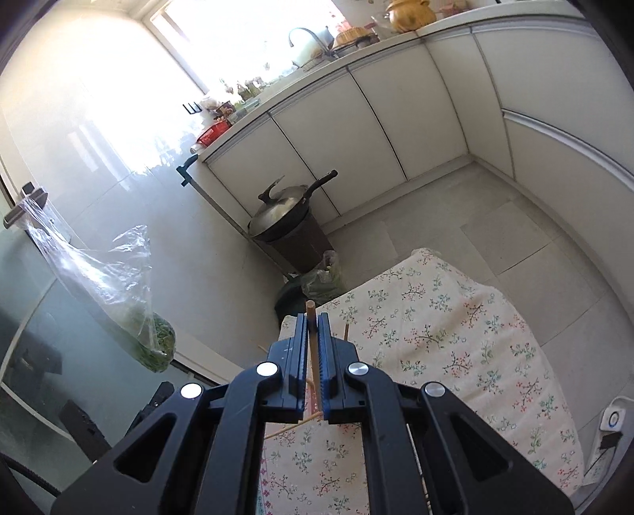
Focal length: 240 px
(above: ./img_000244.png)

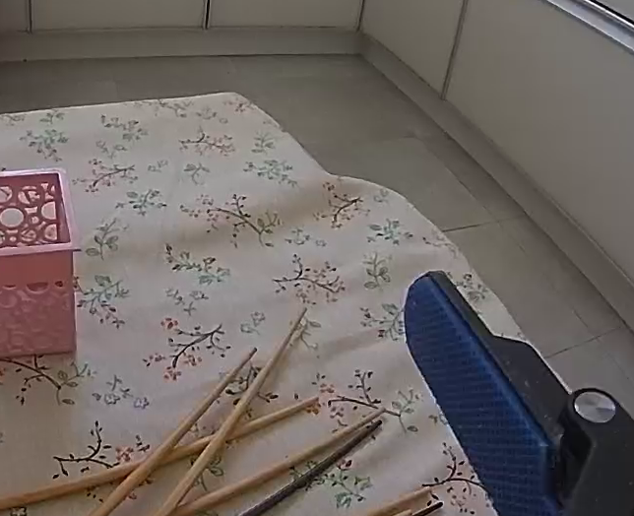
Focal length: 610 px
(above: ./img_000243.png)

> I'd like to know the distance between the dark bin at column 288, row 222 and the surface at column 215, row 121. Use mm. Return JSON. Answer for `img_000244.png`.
{"estimate_mm": 1008}
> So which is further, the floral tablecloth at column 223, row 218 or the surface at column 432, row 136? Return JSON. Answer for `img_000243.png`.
{"estimate": "surface at column 432, row 136"}
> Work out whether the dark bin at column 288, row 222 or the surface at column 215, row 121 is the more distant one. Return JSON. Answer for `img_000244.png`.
{"estimate": "surface at column 215, row 121"}
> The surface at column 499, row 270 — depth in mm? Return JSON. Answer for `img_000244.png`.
{"estimate_mm": 660}
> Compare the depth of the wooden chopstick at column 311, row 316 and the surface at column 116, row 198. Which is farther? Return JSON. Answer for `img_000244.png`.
{"estimate": "surface at column 116, row 198"}
